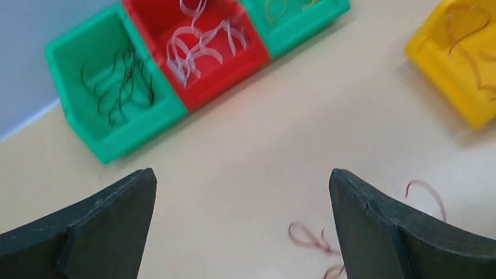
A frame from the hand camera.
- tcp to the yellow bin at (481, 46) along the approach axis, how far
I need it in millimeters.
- ~256 millimeters.
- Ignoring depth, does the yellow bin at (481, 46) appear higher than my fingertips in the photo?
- Yes.
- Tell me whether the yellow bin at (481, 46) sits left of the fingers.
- No.
